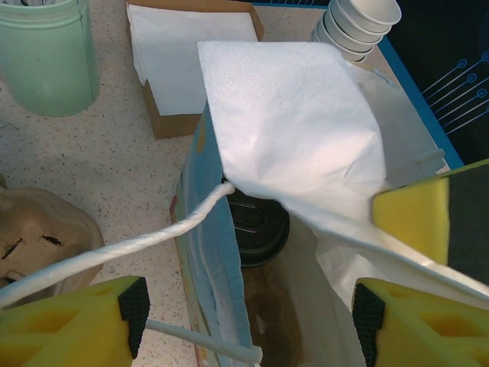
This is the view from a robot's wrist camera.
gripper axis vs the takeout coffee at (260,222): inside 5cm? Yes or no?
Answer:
No.
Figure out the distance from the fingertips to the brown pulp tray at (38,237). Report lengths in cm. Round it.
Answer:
Approx. 28cm.
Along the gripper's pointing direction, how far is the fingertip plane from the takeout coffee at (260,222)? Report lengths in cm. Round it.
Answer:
Approx. 15cm.
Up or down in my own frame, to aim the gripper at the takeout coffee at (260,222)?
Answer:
Down.
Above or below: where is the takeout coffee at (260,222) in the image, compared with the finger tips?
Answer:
Above.
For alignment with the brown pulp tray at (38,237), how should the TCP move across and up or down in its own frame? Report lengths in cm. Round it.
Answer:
Left: 20cm, down: 10cm.
